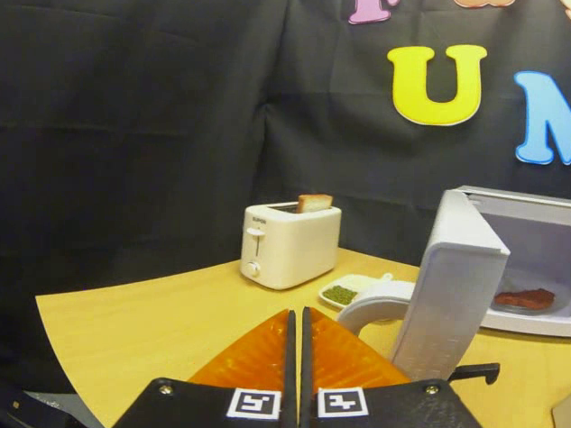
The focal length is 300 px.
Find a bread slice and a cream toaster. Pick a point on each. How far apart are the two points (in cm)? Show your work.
Bread slice: pixel (314, 203), depth ≈ 60.3 cm
Cream toaster: pixel (290, 236), depth ≈ 53.0 cm
Offset in the image plane ≈ 8.1 cm
Depth offset = 60.3 - 53.0 = 7.3 cm
Straight-line distance = √(offset in the image plane² + depth offset²) = √(8.1² + 7.3²) = 10.9 cm
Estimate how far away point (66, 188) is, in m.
0.611
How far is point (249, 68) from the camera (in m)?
0.986
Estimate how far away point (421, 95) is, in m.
0.813
